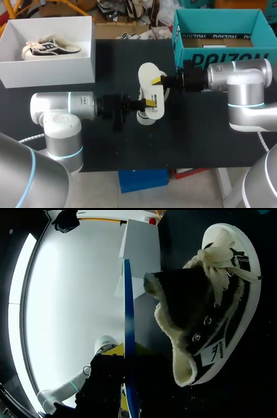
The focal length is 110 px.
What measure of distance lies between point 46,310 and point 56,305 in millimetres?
218

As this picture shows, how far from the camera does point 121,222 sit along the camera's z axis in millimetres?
994

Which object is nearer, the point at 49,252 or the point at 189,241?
the point at 189,241

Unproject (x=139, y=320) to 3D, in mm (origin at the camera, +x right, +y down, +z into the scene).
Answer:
(3, 37, 602)

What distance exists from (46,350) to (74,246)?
6.025ft

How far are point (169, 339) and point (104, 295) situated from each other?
1437 mm

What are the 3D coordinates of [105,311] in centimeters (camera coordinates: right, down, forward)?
(-49.2, -3.5, 157.8)

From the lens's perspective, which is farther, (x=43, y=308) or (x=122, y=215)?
(x=122, y=215)

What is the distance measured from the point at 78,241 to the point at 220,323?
2.077 metres

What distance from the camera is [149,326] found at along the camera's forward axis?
44.6cm

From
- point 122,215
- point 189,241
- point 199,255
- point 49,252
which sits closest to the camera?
point 199,255

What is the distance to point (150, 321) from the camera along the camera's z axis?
1.456ft

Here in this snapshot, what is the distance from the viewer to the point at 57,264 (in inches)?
51.90

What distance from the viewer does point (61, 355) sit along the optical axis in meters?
1.375

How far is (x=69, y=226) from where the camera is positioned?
0.816 m

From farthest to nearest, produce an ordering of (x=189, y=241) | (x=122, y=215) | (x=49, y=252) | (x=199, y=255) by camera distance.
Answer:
(x=122, y=215), (x=49, y=252), (x=189, y=241), (x=199, y=255)

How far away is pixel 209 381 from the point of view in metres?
0.138

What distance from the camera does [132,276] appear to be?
34.4 centimetres

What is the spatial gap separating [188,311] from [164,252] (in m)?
0.339

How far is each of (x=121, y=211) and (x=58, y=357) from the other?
2.816 metres

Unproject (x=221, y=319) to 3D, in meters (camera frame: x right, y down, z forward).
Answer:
(0.084, 0.007, 0.088)

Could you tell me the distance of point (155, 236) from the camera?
37.5 centimetres

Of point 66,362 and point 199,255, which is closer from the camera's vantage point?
point 199,255
